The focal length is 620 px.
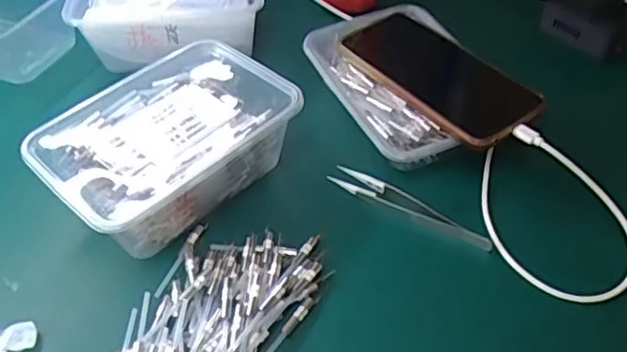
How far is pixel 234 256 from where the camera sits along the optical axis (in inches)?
16.33

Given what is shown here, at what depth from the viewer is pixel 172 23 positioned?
20.95 inches

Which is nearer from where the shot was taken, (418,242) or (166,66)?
(418,242)

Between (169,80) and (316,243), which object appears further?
(169,80)

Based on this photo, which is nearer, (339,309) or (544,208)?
(339,309)

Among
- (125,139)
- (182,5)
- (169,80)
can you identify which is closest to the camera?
(125,139)

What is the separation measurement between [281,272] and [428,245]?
0.10 metres

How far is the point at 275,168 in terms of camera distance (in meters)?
0.48

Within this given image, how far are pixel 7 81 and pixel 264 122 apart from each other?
290mm

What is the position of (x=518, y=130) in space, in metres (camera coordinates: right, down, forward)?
(0.145, -0.032, 0.439)

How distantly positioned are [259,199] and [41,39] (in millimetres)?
303

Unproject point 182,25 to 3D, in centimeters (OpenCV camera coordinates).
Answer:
(-11.2, -12.9, 53.1)

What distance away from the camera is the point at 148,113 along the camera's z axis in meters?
0.44

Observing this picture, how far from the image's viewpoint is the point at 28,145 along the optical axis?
1.356ft

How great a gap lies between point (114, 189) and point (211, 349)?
12.2 centimetres

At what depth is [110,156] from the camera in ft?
1.35

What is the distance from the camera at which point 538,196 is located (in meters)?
0.44

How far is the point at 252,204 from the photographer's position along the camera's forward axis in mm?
454

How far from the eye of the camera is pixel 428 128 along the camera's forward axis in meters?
0.46

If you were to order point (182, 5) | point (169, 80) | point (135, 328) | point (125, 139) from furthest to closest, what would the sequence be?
point (182, 5) → point (169, 80) → point (125, 139) → point (135, 328)

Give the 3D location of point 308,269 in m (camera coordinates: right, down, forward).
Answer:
(-0.003, 0.060, 0.403)

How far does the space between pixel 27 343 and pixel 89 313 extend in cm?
3.9

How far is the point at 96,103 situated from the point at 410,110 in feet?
0.76
